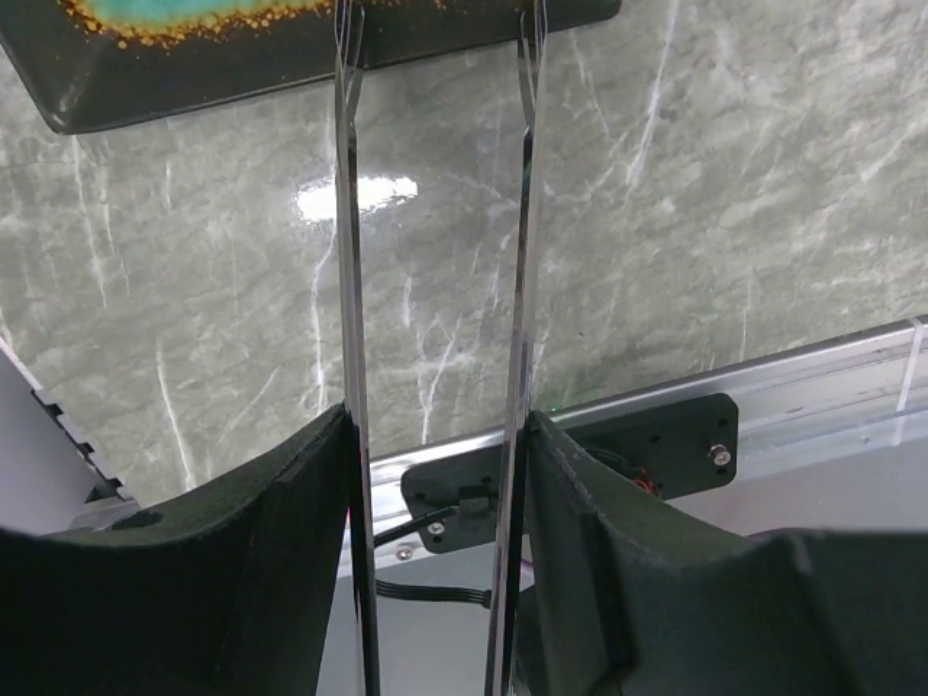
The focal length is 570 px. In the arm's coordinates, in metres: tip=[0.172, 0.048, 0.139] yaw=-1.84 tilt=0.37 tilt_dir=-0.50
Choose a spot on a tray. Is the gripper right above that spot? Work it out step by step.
Tray: at (94, 76)
Going straight down, the gripper lands at: (426, 246)
Error right in the image ≈ -0.114 m
Error up in the image ≈ 0.075 m
Image right, in the arm's axes = (cos(yaw), sin(yaw)) = (cos(-1.84), sin(-1.84)) = (-0.266, -0.964)
Image up, in the arm's axes = (-sin(yaw), cos(yaw)) = (0.964, -0.266)
Move = error right * image right + error up * image up = -0.114 * (-0.266, -0.964) + 0.075 * (0.964, -0.266) = (0.103, 0.090) m
Goal = tip + move = (0.172, 0.048) + (0.103, 0.090) = (0.275, 0.138) m
Length of the move = sqrt(0.103^2 + 0.090^2) = 0.137 m
Lined up (within 0.02 m)? 0.137 >= 0.02, so no
